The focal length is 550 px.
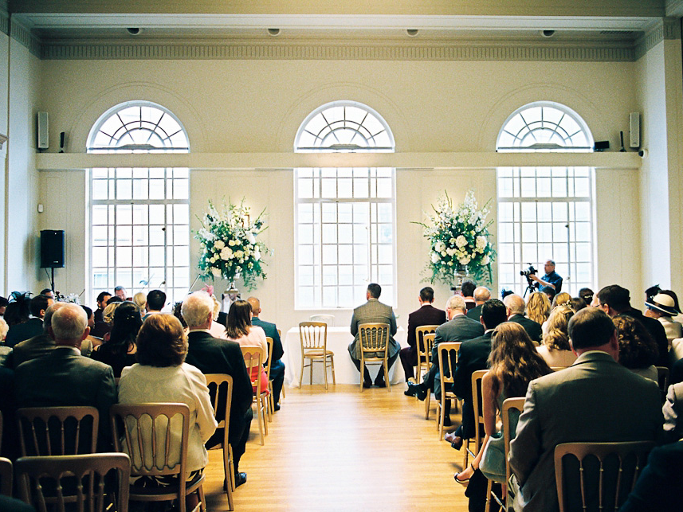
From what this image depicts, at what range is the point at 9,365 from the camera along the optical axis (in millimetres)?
3170

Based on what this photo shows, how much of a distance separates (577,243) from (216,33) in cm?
744

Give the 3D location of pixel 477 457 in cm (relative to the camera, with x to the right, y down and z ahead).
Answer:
(79, 116, 315)

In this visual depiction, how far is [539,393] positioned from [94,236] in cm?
922

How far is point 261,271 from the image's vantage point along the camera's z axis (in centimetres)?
926

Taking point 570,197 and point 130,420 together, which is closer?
point 130,420

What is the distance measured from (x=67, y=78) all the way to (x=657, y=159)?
1013 centimetres

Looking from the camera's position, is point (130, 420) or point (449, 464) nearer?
point (130, 420)

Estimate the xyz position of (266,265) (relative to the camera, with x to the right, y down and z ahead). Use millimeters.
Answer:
(-1298, 166, 9499)

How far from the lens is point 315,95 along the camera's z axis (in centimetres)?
960

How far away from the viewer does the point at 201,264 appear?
8.75 m

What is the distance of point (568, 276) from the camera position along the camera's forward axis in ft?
32.7

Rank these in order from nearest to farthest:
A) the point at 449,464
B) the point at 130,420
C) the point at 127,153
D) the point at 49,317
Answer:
the point at 130,420 → the point at 49,317 → the point at 449,464 → the point at 127,153

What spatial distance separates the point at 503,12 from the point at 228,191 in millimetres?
5339

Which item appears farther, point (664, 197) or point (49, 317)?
point (664, 197)

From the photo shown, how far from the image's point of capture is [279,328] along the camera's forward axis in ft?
31.1

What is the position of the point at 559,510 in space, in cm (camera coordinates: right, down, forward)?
(84, 98, 210)

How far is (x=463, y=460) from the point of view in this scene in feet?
14.3

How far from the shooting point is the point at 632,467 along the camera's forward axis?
6.69 feet

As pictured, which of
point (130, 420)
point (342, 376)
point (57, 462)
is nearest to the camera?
point (57, 462)

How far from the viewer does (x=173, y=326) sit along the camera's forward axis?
281 cm

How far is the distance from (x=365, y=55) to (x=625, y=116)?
15.7 feet

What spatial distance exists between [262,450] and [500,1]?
751cm
